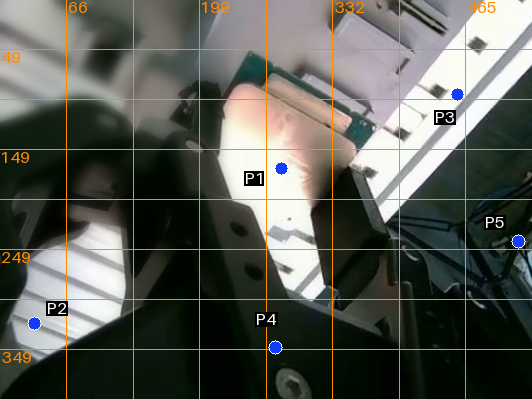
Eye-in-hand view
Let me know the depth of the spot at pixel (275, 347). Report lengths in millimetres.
69

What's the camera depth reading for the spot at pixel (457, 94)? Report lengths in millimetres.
353

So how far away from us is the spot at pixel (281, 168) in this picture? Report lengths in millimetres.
154

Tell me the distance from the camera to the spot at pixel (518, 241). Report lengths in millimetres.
1144

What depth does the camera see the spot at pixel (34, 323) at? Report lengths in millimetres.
481

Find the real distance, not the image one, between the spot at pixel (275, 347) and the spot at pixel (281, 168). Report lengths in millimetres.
91

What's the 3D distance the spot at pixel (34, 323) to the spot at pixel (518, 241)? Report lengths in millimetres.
1052

